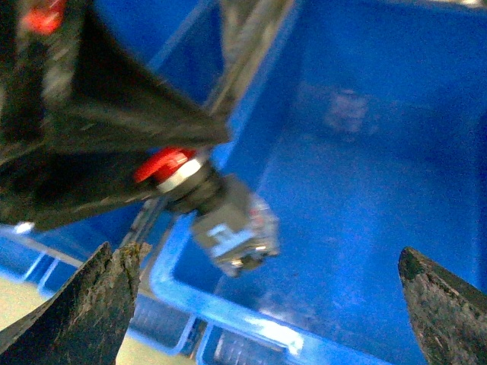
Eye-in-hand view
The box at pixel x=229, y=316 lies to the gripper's left.
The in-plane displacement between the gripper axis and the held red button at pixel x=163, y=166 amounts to 4.3 centimetres to the left and 1.0 centimetres up.
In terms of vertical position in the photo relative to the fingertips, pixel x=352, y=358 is further down.
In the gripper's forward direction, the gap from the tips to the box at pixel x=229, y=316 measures 6.0 centimetres.
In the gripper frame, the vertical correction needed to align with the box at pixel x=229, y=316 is 11.4 centimetres down.
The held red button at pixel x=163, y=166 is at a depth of 13.4 centimetres.
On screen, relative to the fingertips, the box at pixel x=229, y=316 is lower.
